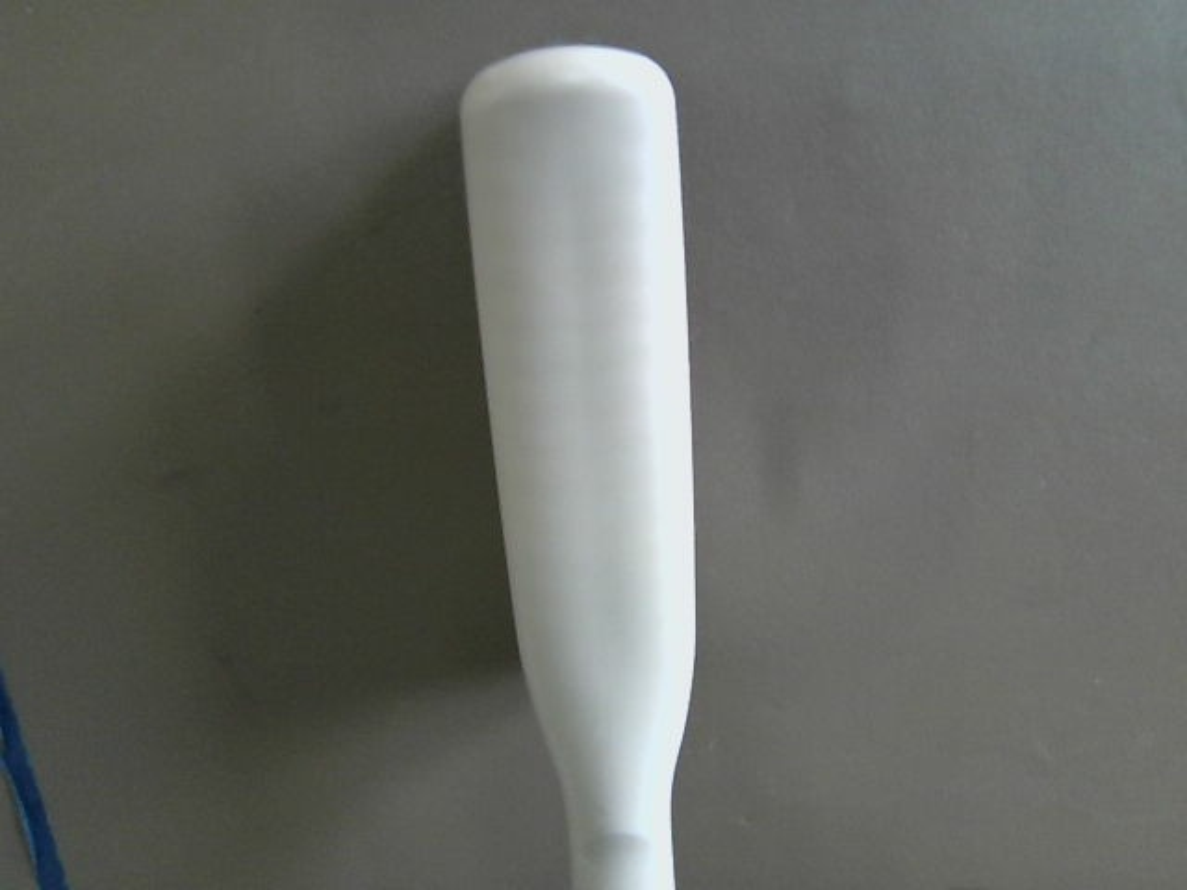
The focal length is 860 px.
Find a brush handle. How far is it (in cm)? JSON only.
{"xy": [566, 125], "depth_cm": 15.2}
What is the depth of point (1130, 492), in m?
0.23
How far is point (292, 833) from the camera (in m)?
0.27
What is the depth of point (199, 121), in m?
0.21
